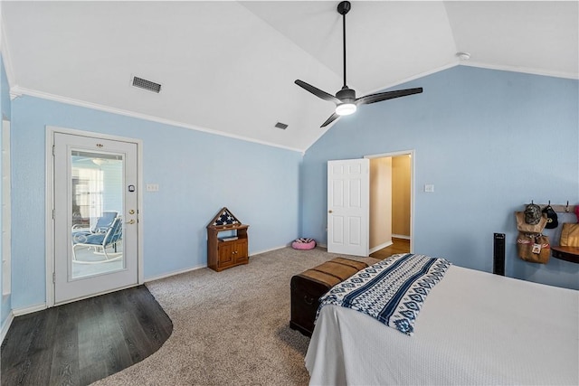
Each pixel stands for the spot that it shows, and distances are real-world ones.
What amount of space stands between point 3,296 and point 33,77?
222 centimetres

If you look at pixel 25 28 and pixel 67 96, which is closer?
pixel 25 28

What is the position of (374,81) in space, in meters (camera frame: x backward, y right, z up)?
(-4.07, 1.52, 2.00)

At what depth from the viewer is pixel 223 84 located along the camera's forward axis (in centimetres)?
328

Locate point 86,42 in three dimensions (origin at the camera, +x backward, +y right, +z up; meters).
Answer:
(-2.29, -2.06, 1.52)

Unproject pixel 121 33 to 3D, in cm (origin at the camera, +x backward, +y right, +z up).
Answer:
(-230, -170, 161)

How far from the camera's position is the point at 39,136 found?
2.56 metres

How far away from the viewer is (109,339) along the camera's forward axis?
6.81ft

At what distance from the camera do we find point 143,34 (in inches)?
92.7

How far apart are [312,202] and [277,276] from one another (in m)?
2.47

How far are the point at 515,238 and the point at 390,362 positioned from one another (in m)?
3.33

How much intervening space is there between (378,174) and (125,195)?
4.78 meters

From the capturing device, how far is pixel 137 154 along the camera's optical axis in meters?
3.24

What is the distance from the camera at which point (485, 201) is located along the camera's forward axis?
11.1 feet

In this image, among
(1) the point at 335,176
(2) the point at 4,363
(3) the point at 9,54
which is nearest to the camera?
(2) the point at 4,363

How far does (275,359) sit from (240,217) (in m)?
2.98

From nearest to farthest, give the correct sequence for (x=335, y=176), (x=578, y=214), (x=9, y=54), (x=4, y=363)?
1. (x=4, y=363)
2. (x=9, y=54)
3. (x=578, y=214)
4. (x=335, y=176)

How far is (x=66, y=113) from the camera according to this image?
2.74 meters

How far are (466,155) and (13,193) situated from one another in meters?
5.86

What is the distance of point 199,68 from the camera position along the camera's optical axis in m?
2.92

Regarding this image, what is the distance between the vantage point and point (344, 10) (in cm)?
233

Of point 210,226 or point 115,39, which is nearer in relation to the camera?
point 115,39
